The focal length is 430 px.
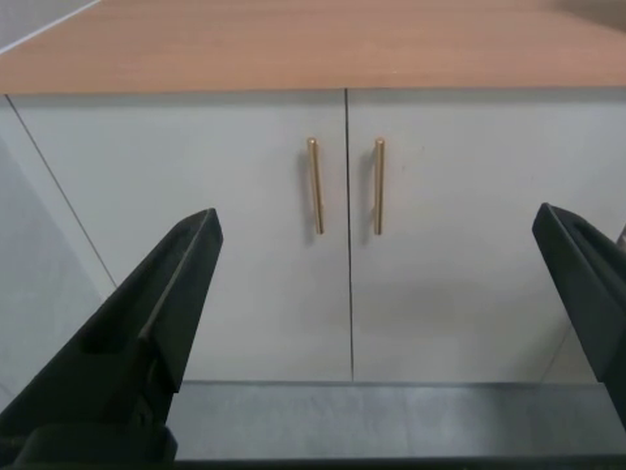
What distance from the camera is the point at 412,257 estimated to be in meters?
0.637

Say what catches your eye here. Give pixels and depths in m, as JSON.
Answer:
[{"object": "cabinet doors", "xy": [350, 235], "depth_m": 0.613}]

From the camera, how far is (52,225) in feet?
2.082

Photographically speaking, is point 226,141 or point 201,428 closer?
point 226,141

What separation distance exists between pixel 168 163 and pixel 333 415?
2.203 feet

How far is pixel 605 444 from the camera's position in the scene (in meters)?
0.845

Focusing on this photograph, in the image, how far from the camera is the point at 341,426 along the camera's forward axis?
3.028 feet

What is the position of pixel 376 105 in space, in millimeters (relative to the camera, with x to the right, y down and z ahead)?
(71, -145, 468)

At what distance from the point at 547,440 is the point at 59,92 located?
3.511ft

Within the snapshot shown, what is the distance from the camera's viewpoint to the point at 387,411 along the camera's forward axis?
0.935 metres

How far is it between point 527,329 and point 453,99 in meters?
0.496

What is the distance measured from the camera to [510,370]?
840mm

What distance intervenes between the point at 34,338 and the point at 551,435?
996 millimetres

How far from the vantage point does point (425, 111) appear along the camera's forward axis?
469 millimetres

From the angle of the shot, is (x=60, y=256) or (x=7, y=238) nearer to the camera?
(x=7, y=238)

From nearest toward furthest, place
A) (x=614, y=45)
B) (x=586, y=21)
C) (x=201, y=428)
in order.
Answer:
1. (x=614, y=45)
2. (x=586, y=21)
3. (x=201, y=428)

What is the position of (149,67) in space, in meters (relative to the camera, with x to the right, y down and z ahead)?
(-0.174, -0.179, 0.463)

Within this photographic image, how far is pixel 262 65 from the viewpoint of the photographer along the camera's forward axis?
0.456m
